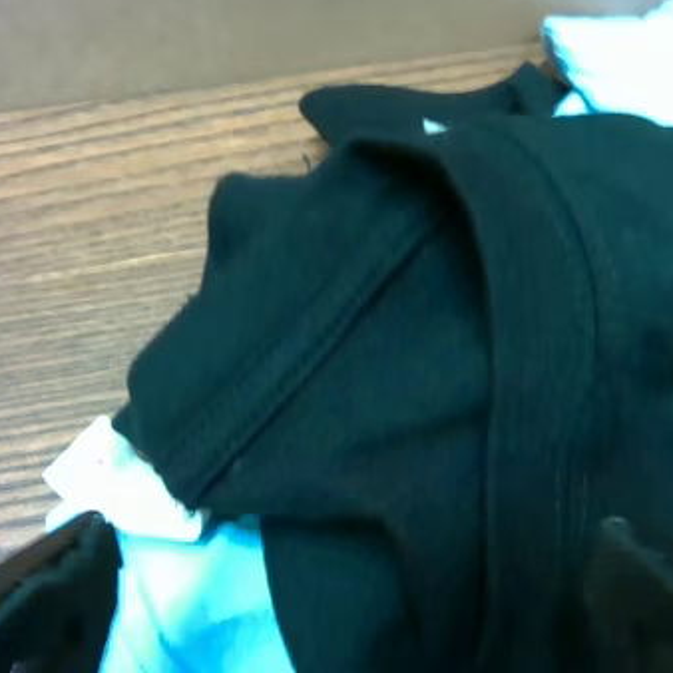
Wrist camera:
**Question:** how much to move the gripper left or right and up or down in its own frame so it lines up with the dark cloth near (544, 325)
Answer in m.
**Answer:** Move the gripper 0.033 m right and 0.022 m up.

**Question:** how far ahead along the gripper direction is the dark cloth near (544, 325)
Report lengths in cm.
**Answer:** Approx. 3.0 cm.

